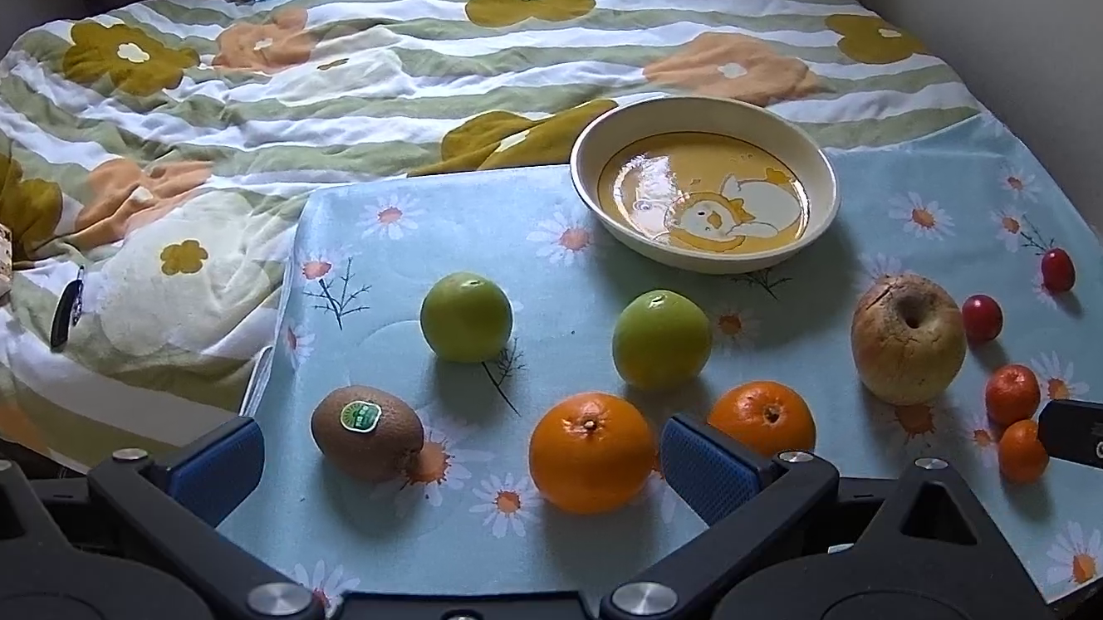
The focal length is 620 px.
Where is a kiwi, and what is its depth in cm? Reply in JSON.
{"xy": [363, 430], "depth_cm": 30.8}
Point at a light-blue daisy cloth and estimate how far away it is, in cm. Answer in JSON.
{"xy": [958, 205], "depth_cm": 39.2}
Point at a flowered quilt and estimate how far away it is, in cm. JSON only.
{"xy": [150, 148], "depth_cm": 101.4}
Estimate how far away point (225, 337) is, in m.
0.701
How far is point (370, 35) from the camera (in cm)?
115.3
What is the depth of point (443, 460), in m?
0.329
